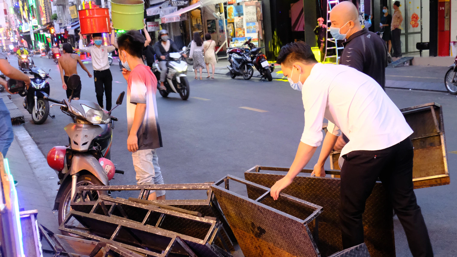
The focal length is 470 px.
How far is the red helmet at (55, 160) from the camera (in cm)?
488.7
